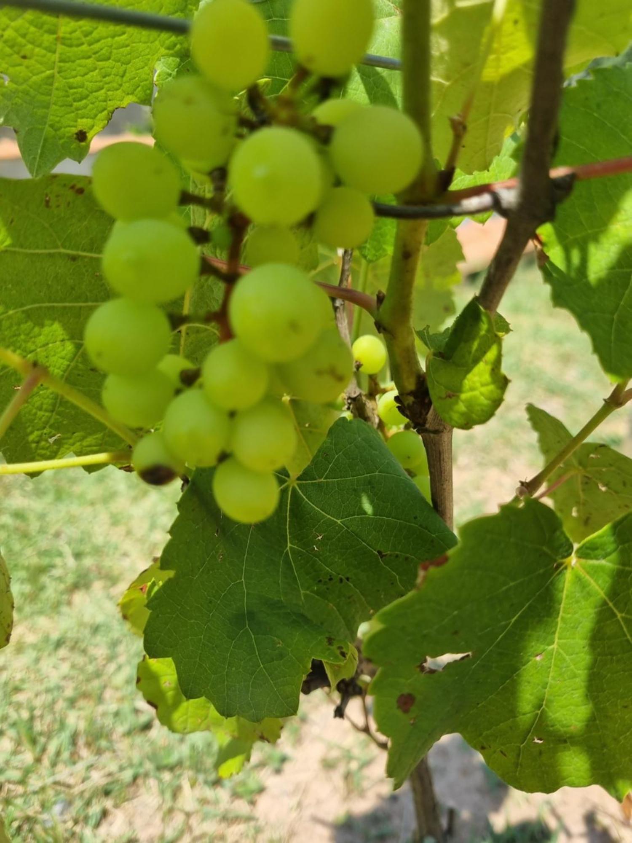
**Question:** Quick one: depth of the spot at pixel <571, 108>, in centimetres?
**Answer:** The camera sees the spot at pixel <571, 108> at a depth of 22.4 cm.

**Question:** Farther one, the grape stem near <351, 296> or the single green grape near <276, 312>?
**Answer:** Out of the grape stem near <351, 296> and the single green grape near <276, 312>, the one further from the camera is the grape stem.

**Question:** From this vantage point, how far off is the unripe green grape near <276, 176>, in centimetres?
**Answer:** The camera's distance to the unripe green grape near <276, 176> comes out to 16.4 cm.

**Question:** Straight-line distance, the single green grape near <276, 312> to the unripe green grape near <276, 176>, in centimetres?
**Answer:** As the crow flies, the single green grape near <276, 312> to the unripe green grape near <276, 176> is 2.0 cm.

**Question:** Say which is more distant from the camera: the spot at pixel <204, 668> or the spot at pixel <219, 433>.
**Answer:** Of the pair the spot at pixel <204, 668> and the spot at pixel <219, 433>, the one farther out is the spot at pixel <204, 668>.

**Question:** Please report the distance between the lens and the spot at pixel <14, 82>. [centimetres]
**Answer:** From where the picture was taken, the spot at pixel <14, 82> is about 25.9 cm away.

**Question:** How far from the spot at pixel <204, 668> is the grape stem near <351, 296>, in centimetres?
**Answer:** The vector from the grape stem near <351, 296> to the spot at pixel <204, 668> has a length of 9.5 cm.

